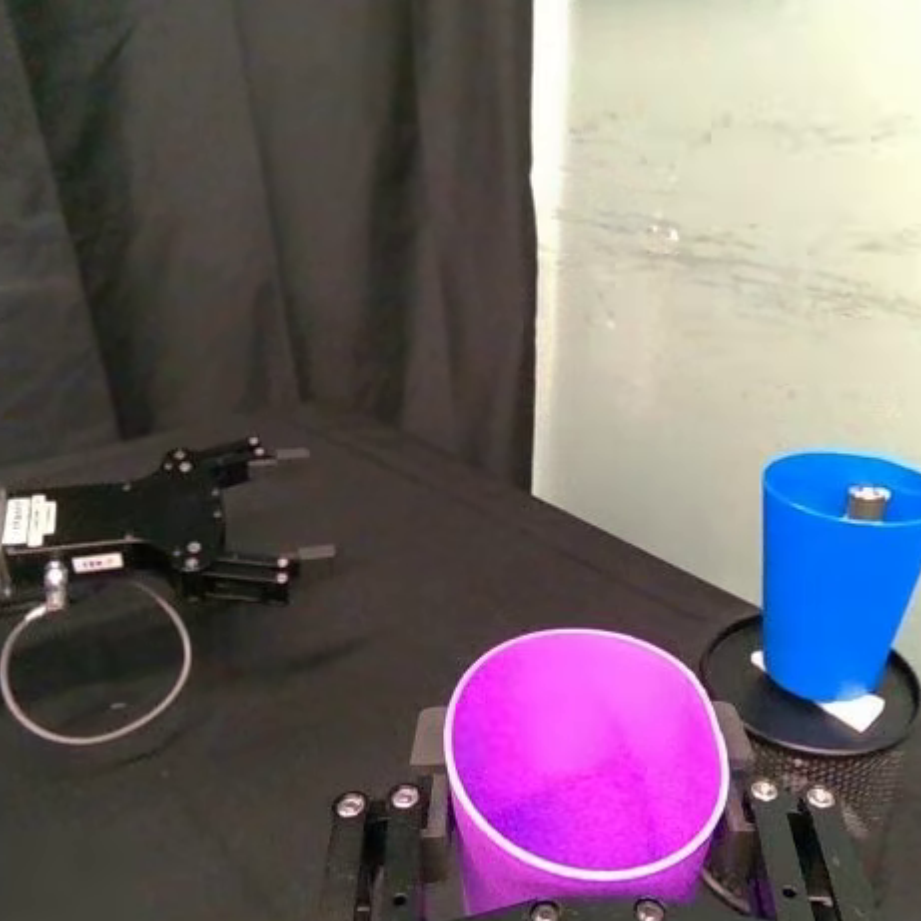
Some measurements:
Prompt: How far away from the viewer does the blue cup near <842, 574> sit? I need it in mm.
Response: approx. 266 mm

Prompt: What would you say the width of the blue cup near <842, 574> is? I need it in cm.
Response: approx. 5.1 cm

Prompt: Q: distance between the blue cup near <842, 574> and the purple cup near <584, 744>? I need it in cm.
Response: approx. 13.9 cm

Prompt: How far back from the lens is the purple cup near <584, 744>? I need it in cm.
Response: approx. 16.7 cm

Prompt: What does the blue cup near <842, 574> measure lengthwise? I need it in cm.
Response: approx. 9.3 cm

